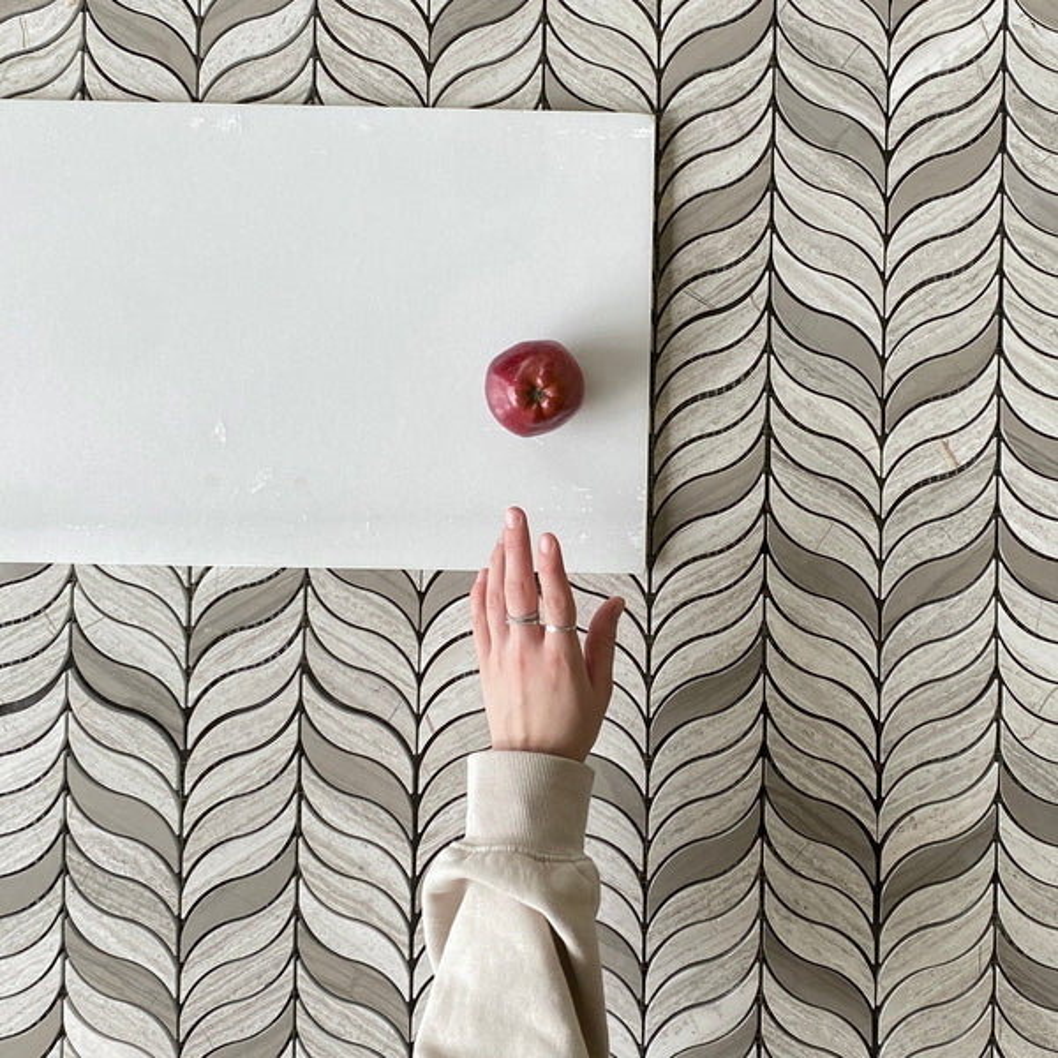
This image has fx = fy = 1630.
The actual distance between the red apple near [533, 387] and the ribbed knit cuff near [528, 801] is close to 31 centimetres.
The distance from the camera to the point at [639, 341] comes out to 128 centimetres.
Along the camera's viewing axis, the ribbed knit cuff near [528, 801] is 111 centimetres out.
